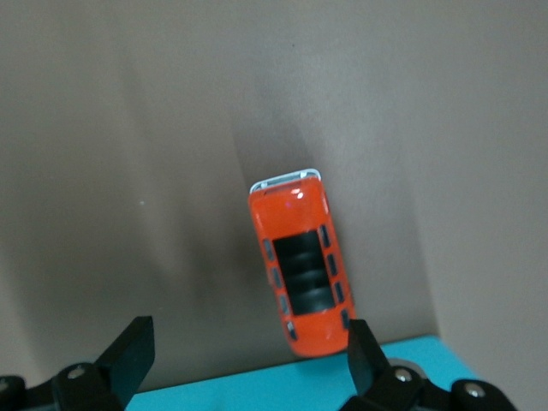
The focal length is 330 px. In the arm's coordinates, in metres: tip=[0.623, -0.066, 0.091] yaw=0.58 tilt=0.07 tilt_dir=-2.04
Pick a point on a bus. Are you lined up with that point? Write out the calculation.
Bus: at (300, 268)
Going straight down, the gripper lands at: (268, 264)
Error right in the image ≈ 0.023 m
Error up in the image ≈ 0.016 m
Image right, in the arm's axes = (cos(yaw), sin(yaw)) = (cos(0.58), sin(0.58)) = (0.836, 0.548)
Image up, in the arm's axes = (-sin(yaw), cos(yaw)) = (-0.548, 0.836)
Move = error right × image right + error up × image up = 0.023 × (0.836, 0.548) + 0.016 × (-0.548, 0.836) = (0.010, 0.026) m
Goal = tip + move = (0.623, -0.066) + (0.010, 0.026) = (0.633, -0.040) m
Distance to move = √(0.010² + 0.026²) = 0.028 m
Lined up (within 0.02 m)? 0.028 ≥ 0.02, so no
